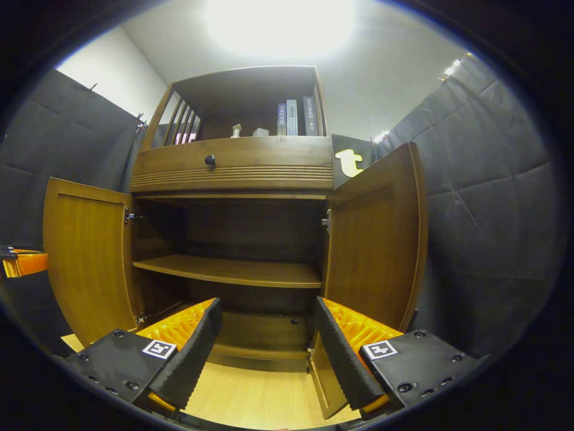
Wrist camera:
Determine the additional camera distance of pixel (288,121) over pixel (249,158).
Options: 17 cm | 4 cm | 2 cm | 8 cm
=> 17 cm
Determine the additional camera distance of pixel (269,105) over pixel (353,265).
Options: 46 cm | 24 cm
=> 46 cm
Determine the additional camera distance of pixel (190,185) over pixel (363,197).
Options: 11 cm | 6 cm | 17 cm
=> 17 cm
Checking: how far is pixel (383,188) from my camera right now?
Options: 18 cm | 33 cm | 59 cm
=> 18 cm
What is the Euclidean distance between pixel (269,105) and pixel (363,197)?
Options: 73 cm | 49 cm
=> 73 cm
Between pixel (190,185) and pixel (383,188), how far is it?
Options: 85 cm | 19 cm | 40 cm | 179 cm
=> 40 cm
